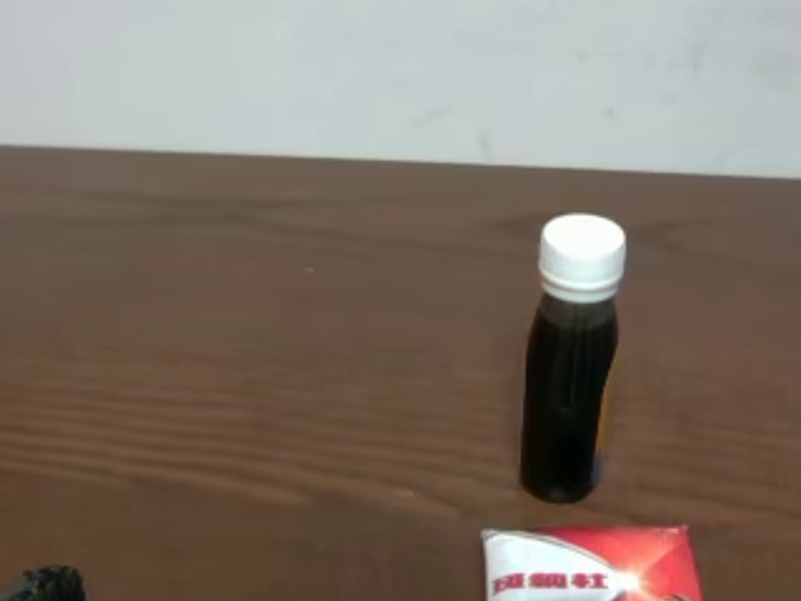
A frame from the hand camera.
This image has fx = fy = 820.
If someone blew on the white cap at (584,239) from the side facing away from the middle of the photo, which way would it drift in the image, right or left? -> left
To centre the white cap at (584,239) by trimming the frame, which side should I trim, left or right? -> left
